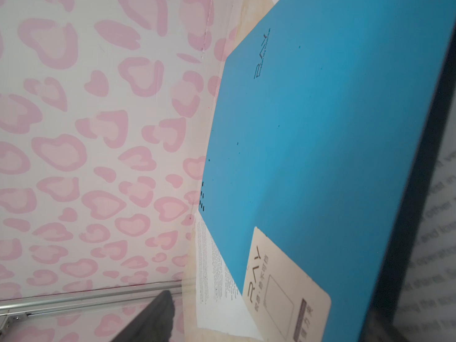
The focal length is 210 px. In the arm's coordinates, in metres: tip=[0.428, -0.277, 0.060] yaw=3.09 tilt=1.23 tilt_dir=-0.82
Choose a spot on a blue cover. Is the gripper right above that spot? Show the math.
Blue cover: pixel (305, 159)
Going straight down, the gripper lands at: (301, 296)
Error right in the image: about 0.007 m
Error up in the image: about 0.067 m
Image right, in the arm's axes = (cos(yaw), sin(yaw)) = (cos(3.09), sin(3.09)) = (-0.999, 0.052)
Image up, in the arm's axes = (-sin(yaw), cos(yaw)) = (-0.052, -0.999)
Move = error right * image right + error up * image up = 0.007 * (-0.999, 0.052) + 0.067 * (-0.052, -0.999) = (-0.010, -0.067) m
Target = tip + move = (0.428, -0.277) + (-0.010, -0.067) = (0.418, -0.344) m
Length of the move = sqrt((-0.010)^2 + (-0.067)^2) = 0.068 m
Lined up (within 0.02 m)? 0.068 >= 0.02, so no
